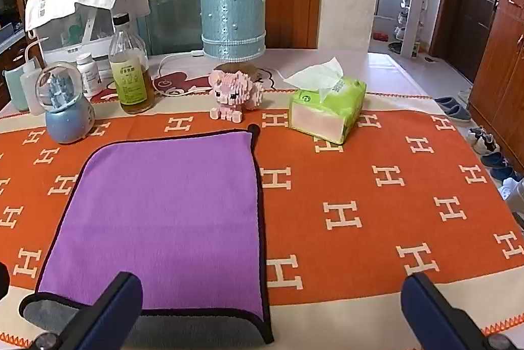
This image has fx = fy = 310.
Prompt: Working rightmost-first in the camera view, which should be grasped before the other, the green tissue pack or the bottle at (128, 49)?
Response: the green tissue pack

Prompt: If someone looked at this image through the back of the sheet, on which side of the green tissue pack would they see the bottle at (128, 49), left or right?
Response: right

